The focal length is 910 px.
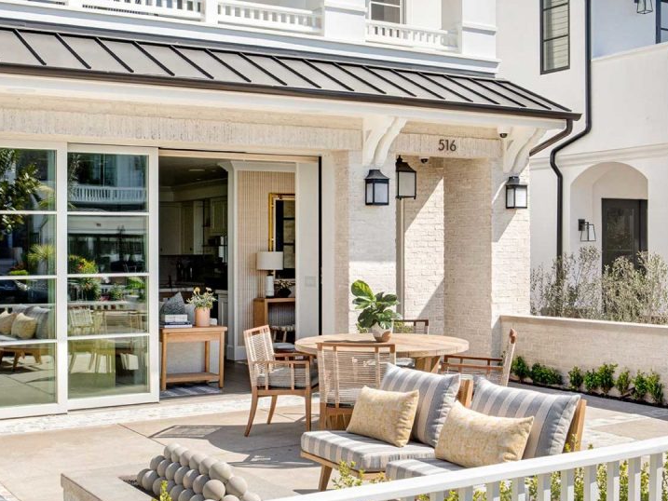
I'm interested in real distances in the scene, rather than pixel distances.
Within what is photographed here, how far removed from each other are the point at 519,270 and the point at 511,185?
1.20 metres

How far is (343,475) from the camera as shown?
4675 millimetres

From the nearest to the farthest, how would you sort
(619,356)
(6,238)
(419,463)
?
(419,463) → (6,238) → (619,356)

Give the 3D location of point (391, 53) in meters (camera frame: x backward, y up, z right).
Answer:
(-11.99, 2.59, 0.76)

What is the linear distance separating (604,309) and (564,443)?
28.4 ft

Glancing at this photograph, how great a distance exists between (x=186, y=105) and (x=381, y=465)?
544 cm

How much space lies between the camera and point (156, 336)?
10.3 metres

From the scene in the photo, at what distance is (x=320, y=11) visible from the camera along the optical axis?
1159 centimetres

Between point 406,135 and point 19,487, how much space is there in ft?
22.4

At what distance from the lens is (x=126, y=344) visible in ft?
33.5

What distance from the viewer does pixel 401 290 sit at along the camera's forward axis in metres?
13.1

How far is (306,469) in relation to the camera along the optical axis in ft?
24.1

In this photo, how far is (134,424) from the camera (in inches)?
367

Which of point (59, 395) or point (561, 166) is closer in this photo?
point (59, 395)

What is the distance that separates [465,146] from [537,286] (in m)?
3.84

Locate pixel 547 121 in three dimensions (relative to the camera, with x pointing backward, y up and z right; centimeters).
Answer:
(-1200, 168, 278)

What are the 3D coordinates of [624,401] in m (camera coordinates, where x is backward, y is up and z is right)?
(-10.84, -1.78, 3.41)

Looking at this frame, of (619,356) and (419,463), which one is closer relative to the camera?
(419,463)

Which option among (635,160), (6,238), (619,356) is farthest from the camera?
(635,160)

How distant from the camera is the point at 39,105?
924cm

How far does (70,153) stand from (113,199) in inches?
27.6

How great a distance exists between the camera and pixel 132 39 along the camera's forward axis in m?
10.0

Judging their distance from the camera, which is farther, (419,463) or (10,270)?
(10,270)
